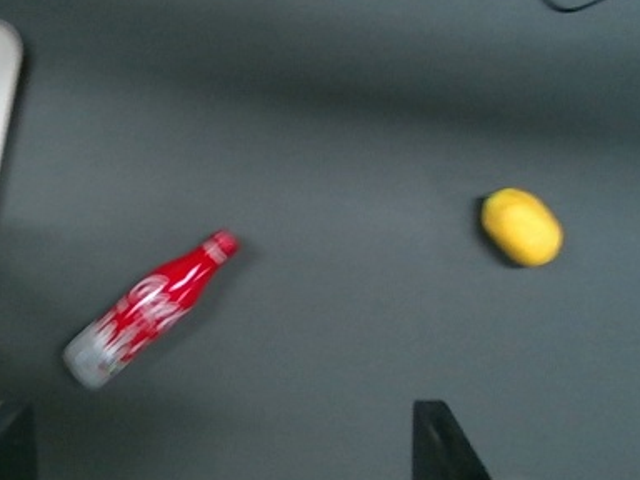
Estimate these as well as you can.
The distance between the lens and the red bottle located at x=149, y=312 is 23.5 in.
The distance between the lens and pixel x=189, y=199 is 25.4 in.
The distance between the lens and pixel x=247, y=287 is 25.6 in.
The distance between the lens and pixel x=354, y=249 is 25.9 in.
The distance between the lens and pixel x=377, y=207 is 25.9 in.
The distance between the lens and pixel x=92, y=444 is 25.3 in.
